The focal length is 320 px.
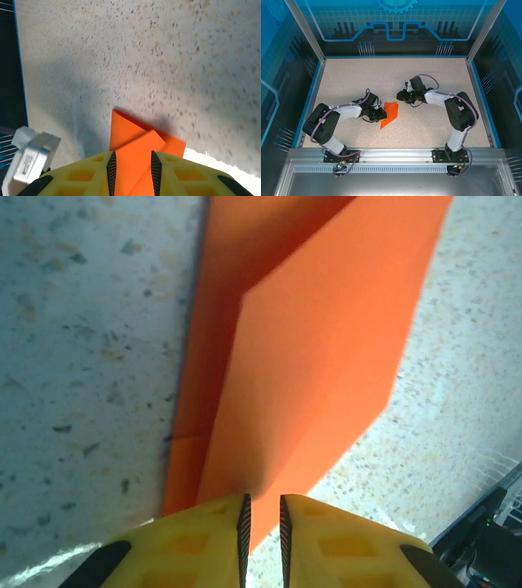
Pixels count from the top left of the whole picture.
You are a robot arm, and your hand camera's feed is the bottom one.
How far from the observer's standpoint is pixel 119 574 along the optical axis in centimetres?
5.2

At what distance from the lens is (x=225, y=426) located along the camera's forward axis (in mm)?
81

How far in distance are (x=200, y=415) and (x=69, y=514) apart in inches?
1.44

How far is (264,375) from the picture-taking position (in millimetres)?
81

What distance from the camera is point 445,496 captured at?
10.93 inches

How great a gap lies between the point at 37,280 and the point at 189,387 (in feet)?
0.118

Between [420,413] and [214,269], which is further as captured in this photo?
[420,413]

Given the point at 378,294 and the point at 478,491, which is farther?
the point at 478,491

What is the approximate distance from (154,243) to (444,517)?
0.355m

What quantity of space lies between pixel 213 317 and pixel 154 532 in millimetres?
47

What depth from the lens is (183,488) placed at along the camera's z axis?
0.287 feet

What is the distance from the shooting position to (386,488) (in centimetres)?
18.3

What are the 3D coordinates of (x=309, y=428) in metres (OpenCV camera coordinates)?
(0.016, 0.012, 0.102)

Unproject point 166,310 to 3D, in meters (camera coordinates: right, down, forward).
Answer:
(-0.020, -0.017, 0.066)

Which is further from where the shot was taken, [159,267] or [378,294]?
[378,294]

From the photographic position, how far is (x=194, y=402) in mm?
78

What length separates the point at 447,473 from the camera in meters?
0.250
